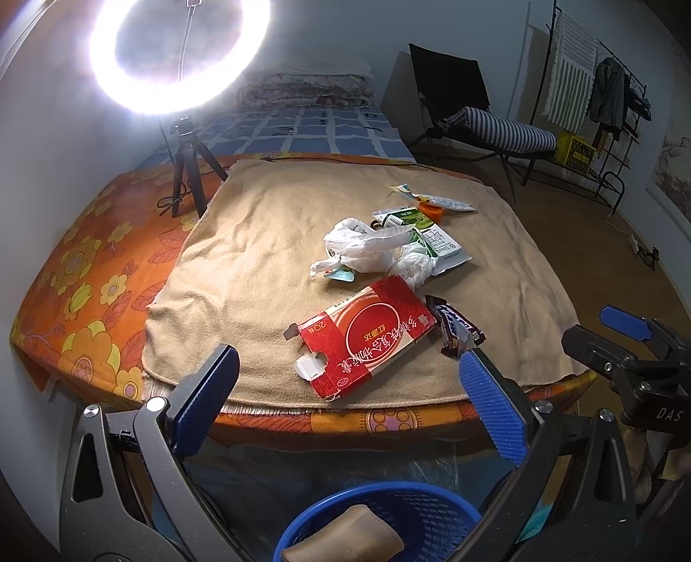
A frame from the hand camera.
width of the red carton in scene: 8.6 cm
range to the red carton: 27.8 cm
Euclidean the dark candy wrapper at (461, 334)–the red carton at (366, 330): 11.1 cm
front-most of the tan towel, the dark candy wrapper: the dark candy wrapper
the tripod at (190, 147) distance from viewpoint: 33.5 cm
